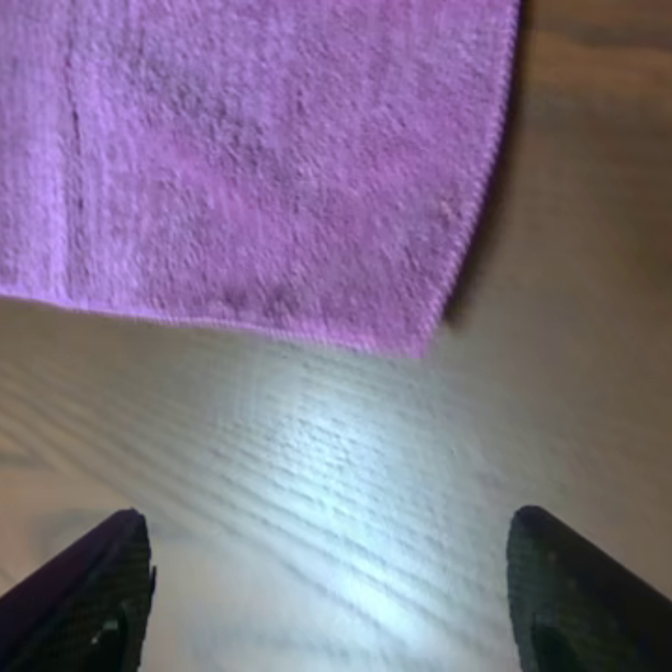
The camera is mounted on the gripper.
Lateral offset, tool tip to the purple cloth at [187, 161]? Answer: Left 5cm
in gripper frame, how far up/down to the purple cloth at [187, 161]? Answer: Up 4cm
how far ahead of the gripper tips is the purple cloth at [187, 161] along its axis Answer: 16cm
